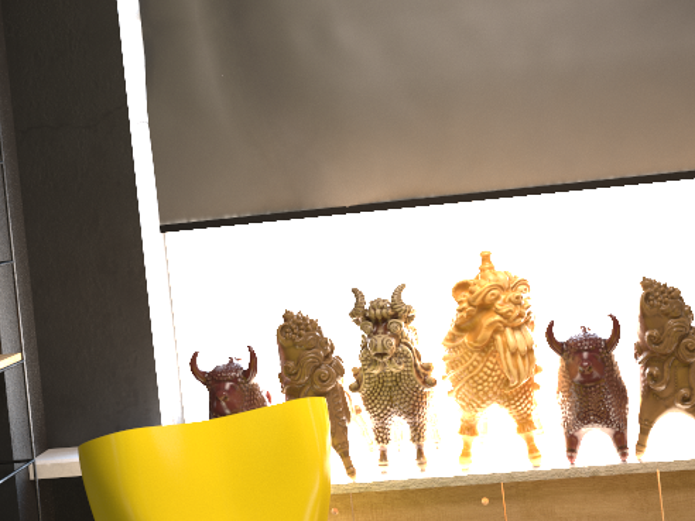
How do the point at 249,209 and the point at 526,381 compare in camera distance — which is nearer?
the point at 526,381

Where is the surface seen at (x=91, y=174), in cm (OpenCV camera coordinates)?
(-93, -31, 451)

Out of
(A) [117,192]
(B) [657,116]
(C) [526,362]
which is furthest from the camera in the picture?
(A) [117,192]

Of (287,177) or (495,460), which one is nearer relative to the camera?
(495,460)

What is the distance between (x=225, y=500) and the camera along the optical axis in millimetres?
3196

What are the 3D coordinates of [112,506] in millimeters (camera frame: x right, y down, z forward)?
(-568, 590, 3086)

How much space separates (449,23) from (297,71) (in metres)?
0.56

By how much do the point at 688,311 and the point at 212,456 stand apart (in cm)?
143

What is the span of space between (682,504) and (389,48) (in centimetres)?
177

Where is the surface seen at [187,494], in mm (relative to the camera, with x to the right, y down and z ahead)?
(-395, 574, 3147)

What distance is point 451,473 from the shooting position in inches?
149

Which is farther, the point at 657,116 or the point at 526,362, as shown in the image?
the point at 657,116

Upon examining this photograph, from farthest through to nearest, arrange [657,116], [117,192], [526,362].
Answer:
[117,192], [657,116], [526,362]

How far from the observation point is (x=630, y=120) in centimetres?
422

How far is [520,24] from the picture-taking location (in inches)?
167

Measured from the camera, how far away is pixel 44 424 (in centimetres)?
461

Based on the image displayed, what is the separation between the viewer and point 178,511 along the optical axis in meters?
3.12

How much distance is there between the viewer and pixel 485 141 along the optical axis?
14.1ft

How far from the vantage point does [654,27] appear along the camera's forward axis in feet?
13.7

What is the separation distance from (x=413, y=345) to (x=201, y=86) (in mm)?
1286

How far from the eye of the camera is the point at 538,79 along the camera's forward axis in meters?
4.24

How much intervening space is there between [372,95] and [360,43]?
188 millimetres

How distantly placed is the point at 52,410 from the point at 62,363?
175 mm
